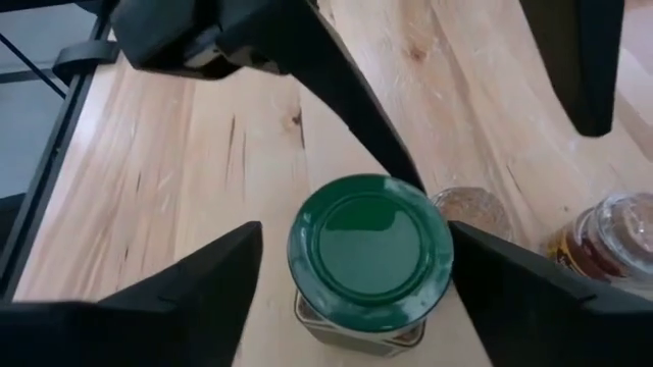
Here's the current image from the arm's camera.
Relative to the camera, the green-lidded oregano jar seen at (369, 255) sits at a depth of 8.9 centimeters.
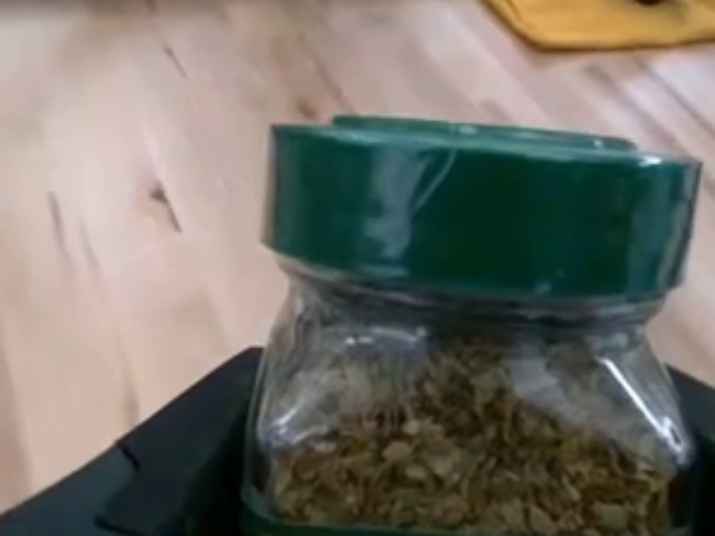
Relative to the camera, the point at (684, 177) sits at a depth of 6.9 centimeters.
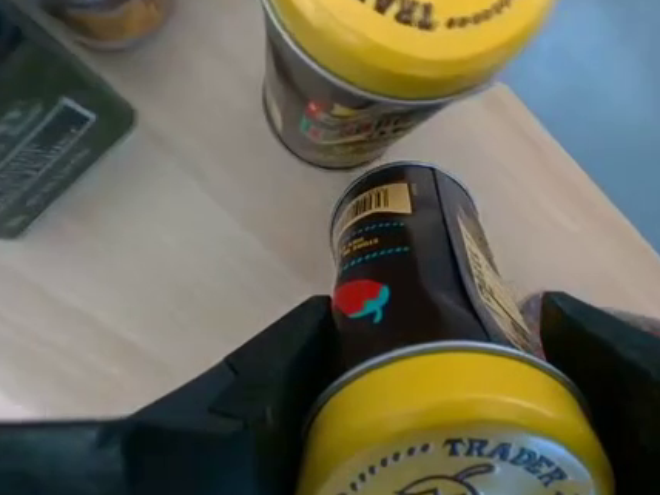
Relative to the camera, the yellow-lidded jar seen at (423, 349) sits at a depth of 7.0 centimeters.
